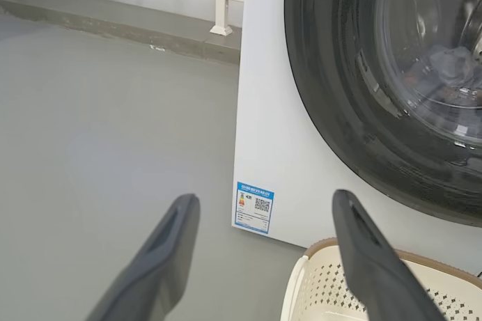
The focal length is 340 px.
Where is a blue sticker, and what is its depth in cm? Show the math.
Location: (253, 197)
Edges: (236, 206), (271, 211)
Apparent size = sqrt((271 - 236)^2 + (211 - 206)^2) = 35 px
Real size ≈ 5.7 cm
Distance = focal length * real size / apparent size = 340 * 5.7 / 35 = 55.4 cm
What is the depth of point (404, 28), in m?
0.387
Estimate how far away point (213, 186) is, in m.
0.674
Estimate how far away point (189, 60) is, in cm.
114.5
